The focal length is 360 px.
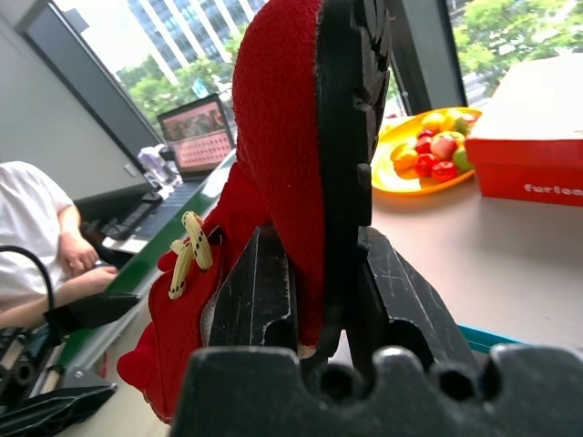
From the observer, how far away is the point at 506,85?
0.38 meters

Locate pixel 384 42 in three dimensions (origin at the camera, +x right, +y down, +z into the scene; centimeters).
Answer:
(2.1, -3.8, 7.7)

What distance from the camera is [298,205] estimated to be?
0.218 feet

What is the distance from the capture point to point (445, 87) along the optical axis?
86.5 cm

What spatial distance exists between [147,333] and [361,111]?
0.406 feet

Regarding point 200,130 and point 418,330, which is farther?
point 200,130

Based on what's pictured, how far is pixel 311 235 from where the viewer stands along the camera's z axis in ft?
0.22

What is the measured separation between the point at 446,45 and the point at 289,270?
968 mm

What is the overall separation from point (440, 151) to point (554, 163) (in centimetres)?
14.5

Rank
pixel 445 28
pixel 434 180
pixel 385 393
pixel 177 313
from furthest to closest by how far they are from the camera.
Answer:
pixel 445 28
pixel 434 180
pixel 177 313
pixel 385 393

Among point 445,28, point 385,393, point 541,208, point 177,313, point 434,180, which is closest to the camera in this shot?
point 385,393

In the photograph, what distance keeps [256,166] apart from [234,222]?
2.24 inches

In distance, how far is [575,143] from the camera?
0.30 m

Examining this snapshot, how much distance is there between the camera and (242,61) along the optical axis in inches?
2.59

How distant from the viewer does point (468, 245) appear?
37.2 cm

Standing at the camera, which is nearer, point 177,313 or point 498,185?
point 177,313

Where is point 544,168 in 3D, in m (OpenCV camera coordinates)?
(0.242, -0.047, 0.334)

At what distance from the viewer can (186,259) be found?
0.414 ft

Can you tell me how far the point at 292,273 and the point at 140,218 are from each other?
1122 mm

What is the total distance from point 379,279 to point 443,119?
0.48 metres

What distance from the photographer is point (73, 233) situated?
95.2 centimetres

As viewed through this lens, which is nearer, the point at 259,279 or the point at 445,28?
the point at 259,279

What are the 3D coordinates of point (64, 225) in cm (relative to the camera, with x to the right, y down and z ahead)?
(-60.2, 1.9, 96.0)
